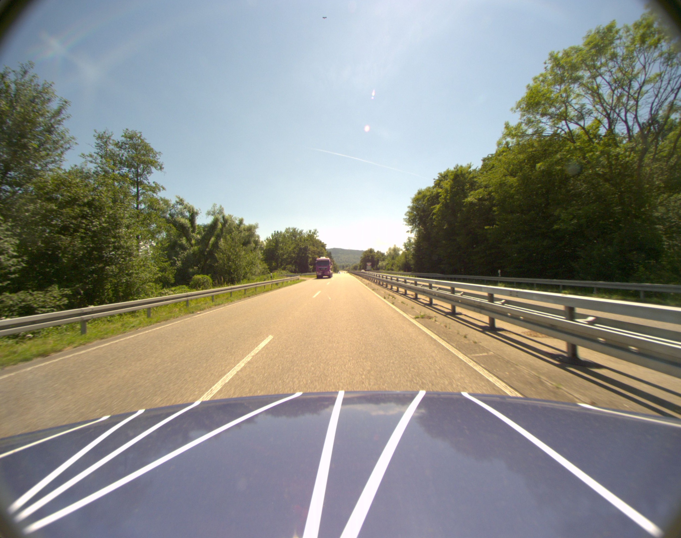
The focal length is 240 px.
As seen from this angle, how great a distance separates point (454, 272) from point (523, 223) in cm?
1156

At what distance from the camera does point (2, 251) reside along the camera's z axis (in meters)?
6.30

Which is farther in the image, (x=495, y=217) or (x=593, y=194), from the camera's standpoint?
(x=495, y=217)

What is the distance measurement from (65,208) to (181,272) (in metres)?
40.2

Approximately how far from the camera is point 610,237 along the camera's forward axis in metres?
15.5

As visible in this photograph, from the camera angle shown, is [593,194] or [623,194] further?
[623,194]

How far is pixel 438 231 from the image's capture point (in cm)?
3467

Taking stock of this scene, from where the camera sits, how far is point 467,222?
27325 millimetres

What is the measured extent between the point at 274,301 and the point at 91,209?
8.49 m

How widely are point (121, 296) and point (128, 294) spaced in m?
0.58

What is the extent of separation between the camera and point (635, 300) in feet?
40.8

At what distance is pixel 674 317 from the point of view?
296 inches

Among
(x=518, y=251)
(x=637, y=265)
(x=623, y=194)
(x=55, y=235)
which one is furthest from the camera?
(x=518, y=251)

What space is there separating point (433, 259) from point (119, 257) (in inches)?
1561

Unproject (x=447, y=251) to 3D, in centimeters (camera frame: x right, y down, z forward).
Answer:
(1399, -270, 3155)

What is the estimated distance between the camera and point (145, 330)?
7.12 m

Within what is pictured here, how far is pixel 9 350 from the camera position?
5.68m

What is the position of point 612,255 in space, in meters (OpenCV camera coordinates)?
(16.73, -1.00, 14.76)

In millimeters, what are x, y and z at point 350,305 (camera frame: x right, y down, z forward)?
(394, 1523, 10892)

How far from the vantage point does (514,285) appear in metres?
21.8

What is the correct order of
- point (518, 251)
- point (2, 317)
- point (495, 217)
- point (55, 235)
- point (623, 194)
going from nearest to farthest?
point (2, 317), point (55, 235), point (623, 194), point (518, 251), point (495, 217)

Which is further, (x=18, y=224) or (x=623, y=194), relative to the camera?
(x=623, y=194)

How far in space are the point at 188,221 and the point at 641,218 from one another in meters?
56.4
